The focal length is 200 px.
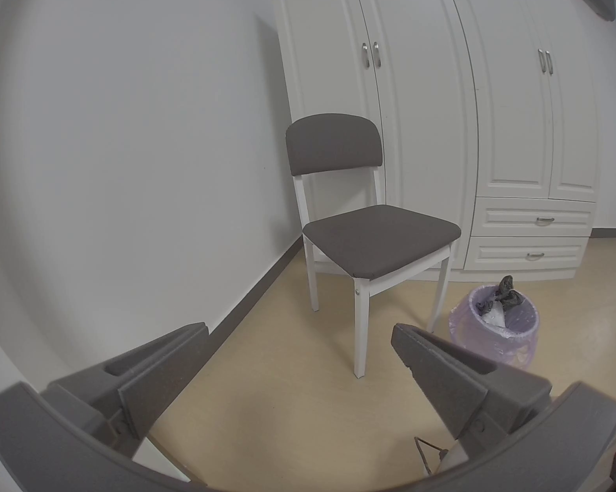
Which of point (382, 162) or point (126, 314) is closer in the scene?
point (126, 314)

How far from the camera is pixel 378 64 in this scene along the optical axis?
60.1cm

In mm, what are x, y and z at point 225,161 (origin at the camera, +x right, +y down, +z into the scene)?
(-349, -356, 772)

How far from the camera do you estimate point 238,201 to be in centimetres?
86.8

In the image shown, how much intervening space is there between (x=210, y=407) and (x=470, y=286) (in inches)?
48.13

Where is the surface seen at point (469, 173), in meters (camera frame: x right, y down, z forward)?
(0.674, -0.283, 0.679)

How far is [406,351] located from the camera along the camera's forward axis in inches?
3.22

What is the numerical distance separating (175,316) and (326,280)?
0.762 metres

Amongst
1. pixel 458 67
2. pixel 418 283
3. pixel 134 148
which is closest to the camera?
pixel 134 148

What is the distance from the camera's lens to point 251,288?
982mm

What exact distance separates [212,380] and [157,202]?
0.647 m

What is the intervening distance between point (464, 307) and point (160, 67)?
48.24 inches

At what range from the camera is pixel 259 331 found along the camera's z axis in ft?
2.763

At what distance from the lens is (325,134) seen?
2.100ft

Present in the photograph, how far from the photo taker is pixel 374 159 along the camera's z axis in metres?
0.731

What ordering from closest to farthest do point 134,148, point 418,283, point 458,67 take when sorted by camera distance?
point 134,148, point 458,67, point 418,283

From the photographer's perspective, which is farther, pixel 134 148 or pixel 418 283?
pixel 418 283

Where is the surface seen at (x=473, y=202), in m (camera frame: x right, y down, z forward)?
(0.717, -0.173, 0.721)

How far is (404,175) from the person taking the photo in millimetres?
788

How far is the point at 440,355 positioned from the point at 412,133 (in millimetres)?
883

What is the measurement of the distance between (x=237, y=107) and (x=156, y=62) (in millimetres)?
427

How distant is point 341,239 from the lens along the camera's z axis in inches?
21.45

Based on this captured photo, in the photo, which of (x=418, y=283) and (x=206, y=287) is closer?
(x=206, y=287)
